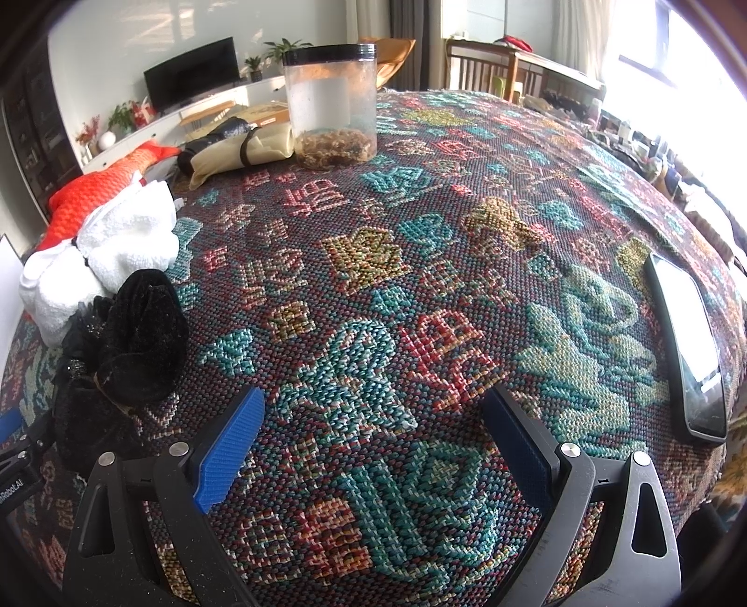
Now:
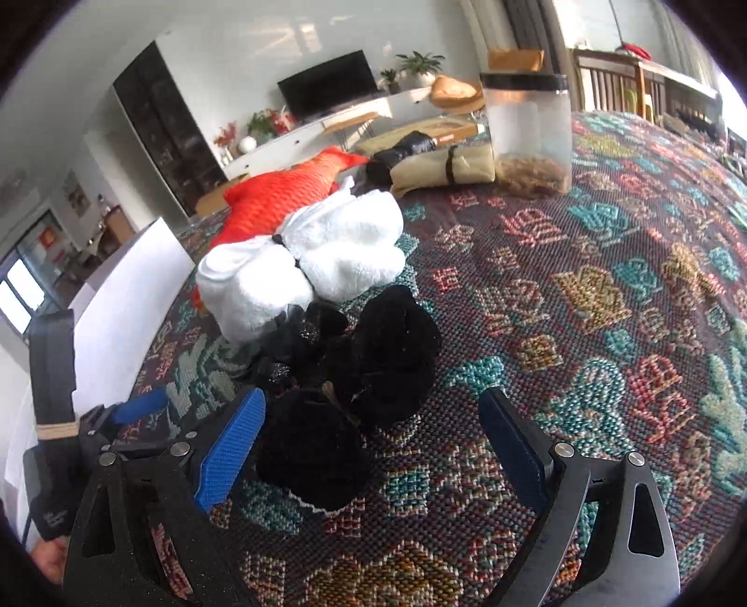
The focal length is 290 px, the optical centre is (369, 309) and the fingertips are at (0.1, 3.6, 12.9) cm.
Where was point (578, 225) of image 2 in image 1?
[366, 189]
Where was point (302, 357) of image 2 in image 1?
[92, 351]
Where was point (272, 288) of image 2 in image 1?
[65, 288]
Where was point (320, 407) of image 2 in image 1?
[87, 394]
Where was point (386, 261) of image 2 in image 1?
[158, 249]
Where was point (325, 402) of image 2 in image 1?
[93, 390]
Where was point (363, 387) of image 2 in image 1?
[109, 373]
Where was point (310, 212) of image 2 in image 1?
[99, 211]
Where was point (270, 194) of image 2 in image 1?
[80, 196]
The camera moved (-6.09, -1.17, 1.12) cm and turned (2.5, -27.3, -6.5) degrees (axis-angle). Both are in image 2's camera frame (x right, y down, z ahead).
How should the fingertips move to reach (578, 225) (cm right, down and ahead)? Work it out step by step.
In image 1: (366, 189)
Lens distortion: too large to triangulate
Depth by eye ≈ 17.8 cm
Right of the camera ≈ 16.6 cm
Down from the camera ≈ -6.6 cm
From the fingertips = (right, down, depth) − fingertips = (16.6, -6.6, 17.8) − (0.1, 3.6, 12.9) = (16.5, -10.2, 4.9) cm
Between the fingers? no
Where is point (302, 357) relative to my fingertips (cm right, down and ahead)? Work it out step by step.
In image 1: (92, 351)
Lens distortion: too large to triangulate
Depth by eye ≈ 16.1 cm
Right of the camera ≈ -3.8 cm
Down from the camera ≈ 2.8 cm
From the fingertips = (right, down, depth) − fingertips = (-3.8, 2.8, 16.1) − (0.1, 3.6, 12.9) = (-3.9, -0.8, 3.2) cm
Between the fingers? no
